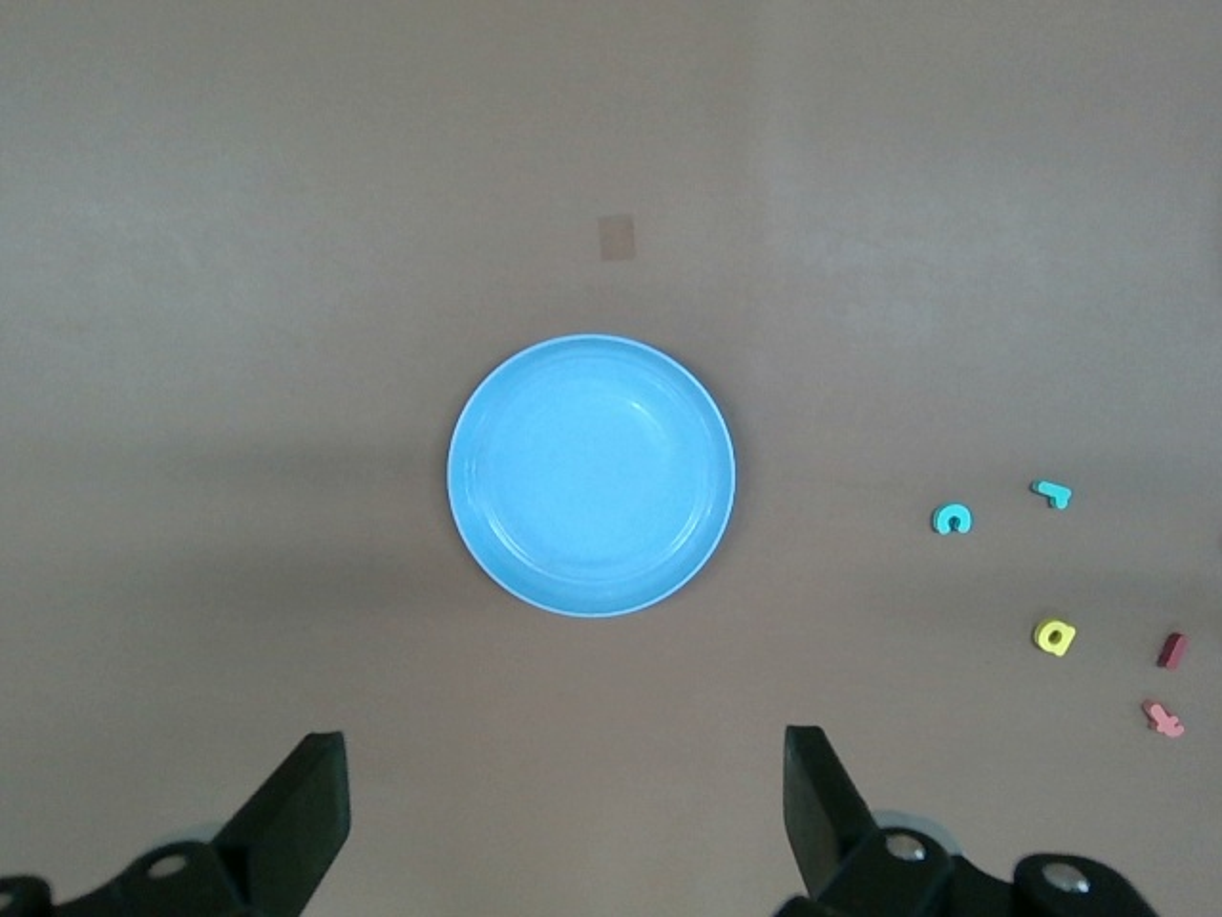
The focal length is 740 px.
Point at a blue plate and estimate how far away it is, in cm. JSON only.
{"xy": [594, 476], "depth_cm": 53.0}
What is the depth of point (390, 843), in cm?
58.3
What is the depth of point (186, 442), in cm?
53.0
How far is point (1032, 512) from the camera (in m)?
0.543
